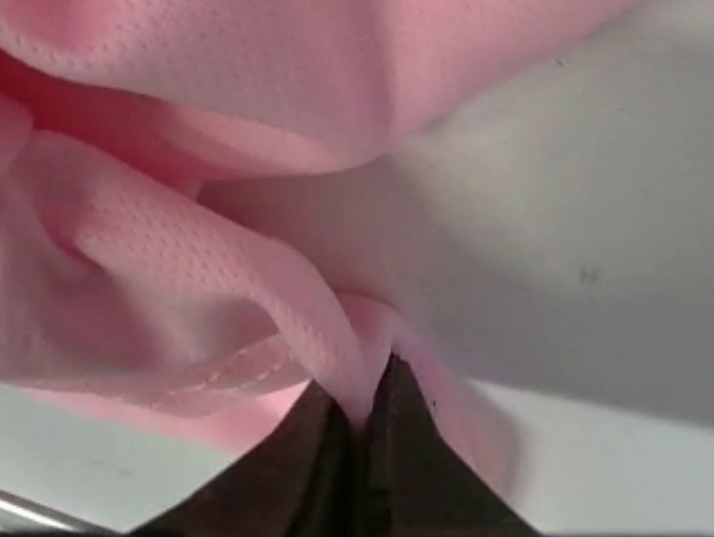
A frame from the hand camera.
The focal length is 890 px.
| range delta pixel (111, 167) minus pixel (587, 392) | -0.026 metres |
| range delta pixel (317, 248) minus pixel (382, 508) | 0.061 metres |
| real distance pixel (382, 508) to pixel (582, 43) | 0.061 metres |
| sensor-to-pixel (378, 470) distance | 0.095 metres |
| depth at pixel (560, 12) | 0.094 metres |
